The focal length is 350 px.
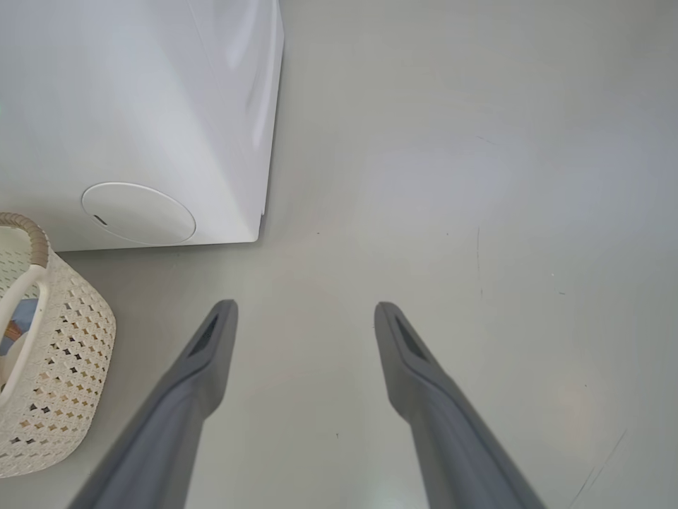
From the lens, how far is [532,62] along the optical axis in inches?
19.46

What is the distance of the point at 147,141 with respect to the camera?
23.0cm

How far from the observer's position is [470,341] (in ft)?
1.069

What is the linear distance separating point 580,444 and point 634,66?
1.576 ft

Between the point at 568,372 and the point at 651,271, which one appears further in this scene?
the point at 651,271

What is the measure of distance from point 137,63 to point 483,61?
0.478 meters

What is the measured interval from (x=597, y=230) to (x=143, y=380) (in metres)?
0.474

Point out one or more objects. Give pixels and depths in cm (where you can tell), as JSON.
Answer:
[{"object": "pale side handle", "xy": [9, 331]}, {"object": "washing machine", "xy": [54, 106], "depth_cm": 19.8}, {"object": "grey floor", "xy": [479, 177], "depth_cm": 41.0}, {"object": "basket", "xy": [75, 331], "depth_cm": 26.1}]

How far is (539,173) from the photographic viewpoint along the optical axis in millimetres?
408

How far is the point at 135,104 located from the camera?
0.667 feet

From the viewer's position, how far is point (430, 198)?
0.400 metres

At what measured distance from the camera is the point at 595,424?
291mm

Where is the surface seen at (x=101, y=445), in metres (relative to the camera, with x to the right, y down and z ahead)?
(-0.219, 0.177, 0.291)

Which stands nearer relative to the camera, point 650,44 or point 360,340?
point 360,340

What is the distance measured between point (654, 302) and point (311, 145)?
0.383 metres

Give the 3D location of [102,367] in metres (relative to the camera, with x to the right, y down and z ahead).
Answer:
(-0.222, 0.107, 0.298)

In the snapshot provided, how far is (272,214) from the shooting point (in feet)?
1.310

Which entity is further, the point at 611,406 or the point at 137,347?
the point at 137,347
